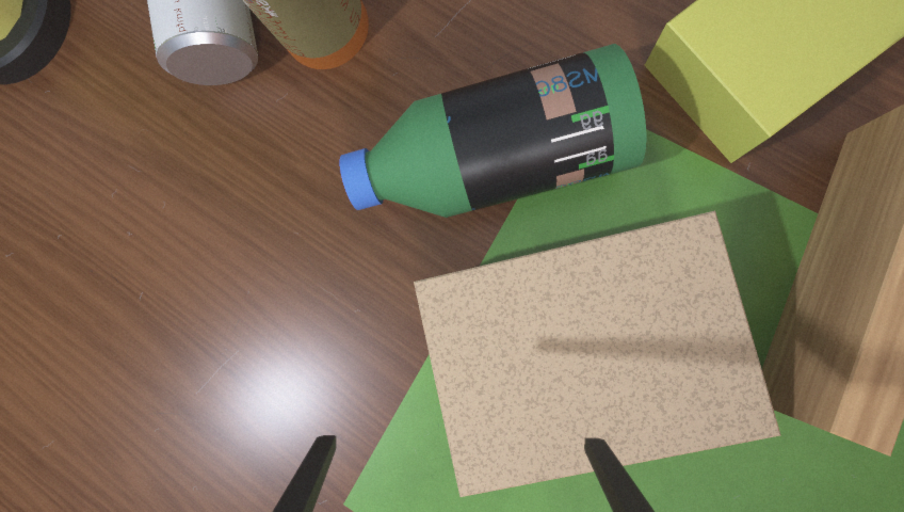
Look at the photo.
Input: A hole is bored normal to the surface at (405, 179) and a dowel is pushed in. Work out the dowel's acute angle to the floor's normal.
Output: 44 degrees
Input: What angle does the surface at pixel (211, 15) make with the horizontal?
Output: 38 degrees
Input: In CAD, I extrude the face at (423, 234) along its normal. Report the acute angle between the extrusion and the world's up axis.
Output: 0 degrees
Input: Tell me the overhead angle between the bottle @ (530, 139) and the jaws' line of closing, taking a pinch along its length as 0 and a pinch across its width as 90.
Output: 14 degrees
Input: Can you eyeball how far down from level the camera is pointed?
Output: 81 degrees
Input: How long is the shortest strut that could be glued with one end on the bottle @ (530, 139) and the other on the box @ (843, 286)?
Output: 97 mm
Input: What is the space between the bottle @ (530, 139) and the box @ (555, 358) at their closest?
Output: 31 mm
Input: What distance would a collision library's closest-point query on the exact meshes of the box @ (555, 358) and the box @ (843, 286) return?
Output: 12 mm
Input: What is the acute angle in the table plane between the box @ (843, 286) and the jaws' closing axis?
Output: 69 degrees
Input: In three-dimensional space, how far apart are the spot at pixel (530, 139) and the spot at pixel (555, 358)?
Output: 99 mm
